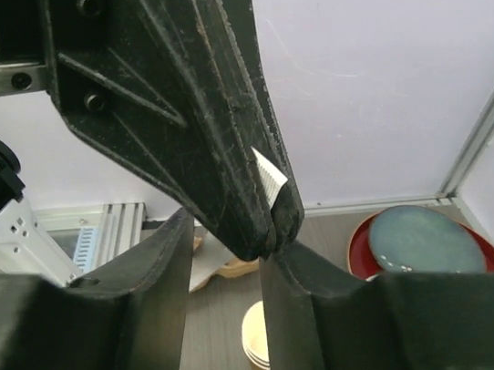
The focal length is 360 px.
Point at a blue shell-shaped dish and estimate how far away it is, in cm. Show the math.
Location: (413, 239)
Edge pixels: (368, 237), (474, 239)
Span in the image = sqrt((474 - 368)**2 + (239 - 237)**2) = 106 px
Actual span ~ 20.6 cm
Distance = focal length * actual span / span in the image = 360 * 20.6 / 106 = 70.0 cm
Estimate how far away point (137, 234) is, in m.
0.747
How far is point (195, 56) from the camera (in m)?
0.084
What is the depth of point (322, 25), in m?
0.563
